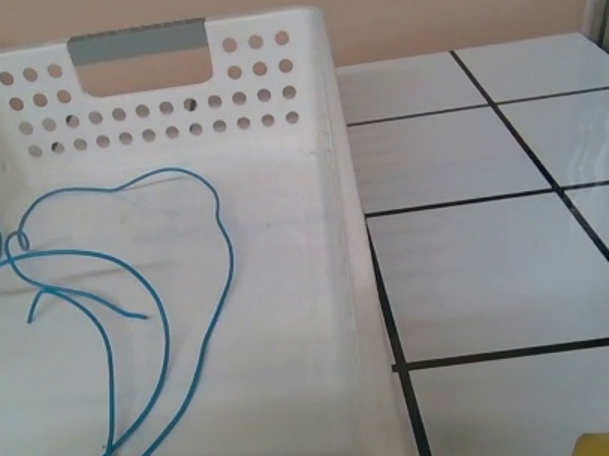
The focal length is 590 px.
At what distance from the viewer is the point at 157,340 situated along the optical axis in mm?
247

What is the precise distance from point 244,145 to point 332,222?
9.1 centimetres

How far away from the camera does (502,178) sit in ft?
1.055

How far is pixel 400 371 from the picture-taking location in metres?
0.225

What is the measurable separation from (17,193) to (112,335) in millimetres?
150

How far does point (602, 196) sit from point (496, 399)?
0.141m

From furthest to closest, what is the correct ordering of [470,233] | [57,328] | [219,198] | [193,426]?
[219,198], [470,233], [57,328], [193,426]

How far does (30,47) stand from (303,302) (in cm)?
22.0

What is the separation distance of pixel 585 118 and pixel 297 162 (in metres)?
0.172

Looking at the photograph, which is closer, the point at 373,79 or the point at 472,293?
the point at 472,293

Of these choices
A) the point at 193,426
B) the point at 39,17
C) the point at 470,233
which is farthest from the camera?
the point at 39,17

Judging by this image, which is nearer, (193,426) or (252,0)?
(193,426)

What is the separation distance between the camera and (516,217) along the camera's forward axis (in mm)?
293

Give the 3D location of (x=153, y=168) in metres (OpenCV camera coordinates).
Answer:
(-0.092, -0.036, 0.357)

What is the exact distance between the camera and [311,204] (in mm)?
315

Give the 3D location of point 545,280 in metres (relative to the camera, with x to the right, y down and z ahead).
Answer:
(0.102, 0.023, 0.257)

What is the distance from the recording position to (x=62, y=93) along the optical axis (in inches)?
13.59

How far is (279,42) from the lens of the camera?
0.333m

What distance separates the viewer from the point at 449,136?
361mm

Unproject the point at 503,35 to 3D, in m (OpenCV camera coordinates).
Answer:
(0.157, -0.152, 0.483)

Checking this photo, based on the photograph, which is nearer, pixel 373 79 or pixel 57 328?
pixel 57 328

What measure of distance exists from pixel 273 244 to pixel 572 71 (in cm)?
25.7

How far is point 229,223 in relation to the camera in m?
0.309
